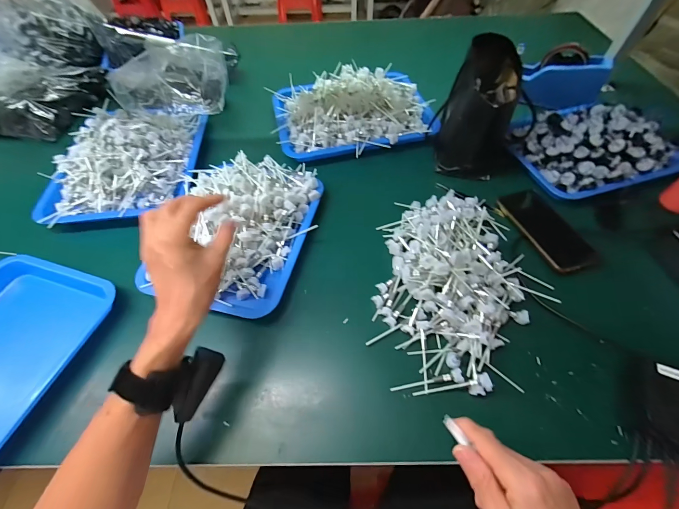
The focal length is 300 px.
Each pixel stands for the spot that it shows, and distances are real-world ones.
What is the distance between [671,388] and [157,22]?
1395 mm

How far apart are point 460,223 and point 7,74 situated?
1.165 meters

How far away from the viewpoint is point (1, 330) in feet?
1.537

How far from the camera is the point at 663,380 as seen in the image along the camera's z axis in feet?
1.055

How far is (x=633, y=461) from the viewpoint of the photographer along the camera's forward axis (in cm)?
32.2

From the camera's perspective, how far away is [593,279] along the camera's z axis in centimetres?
43.0

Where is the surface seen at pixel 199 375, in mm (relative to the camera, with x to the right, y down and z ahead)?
(-144, 125, 304)

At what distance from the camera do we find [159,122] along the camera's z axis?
2.058ft

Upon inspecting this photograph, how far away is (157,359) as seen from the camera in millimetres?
259

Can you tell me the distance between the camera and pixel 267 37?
6.543 ft

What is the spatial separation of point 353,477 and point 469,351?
0.315 metres

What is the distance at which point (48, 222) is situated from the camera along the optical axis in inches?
19.89

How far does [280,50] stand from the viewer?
205.0 cm

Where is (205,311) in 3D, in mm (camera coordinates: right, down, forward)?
(-129, 56, 287)

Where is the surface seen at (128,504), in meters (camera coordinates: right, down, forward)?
(-0.179, 0.213, 0.252)

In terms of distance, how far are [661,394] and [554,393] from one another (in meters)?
0.096

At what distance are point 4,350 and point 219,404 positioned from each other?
0.382 meters

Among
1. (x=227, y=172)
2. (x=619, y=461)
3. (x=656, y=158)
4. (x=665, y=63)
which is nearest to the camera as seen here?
(x=619, y=461)

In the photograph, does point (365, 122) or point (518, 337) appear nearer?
point (518, 337)

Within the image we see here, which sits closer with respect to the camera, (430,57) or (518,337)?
(518,337)

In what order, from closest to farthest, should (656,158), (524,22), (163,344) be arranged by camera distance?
(163,344)
(656,158)
(524,22)

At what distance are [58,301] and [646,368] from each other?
85.9cm
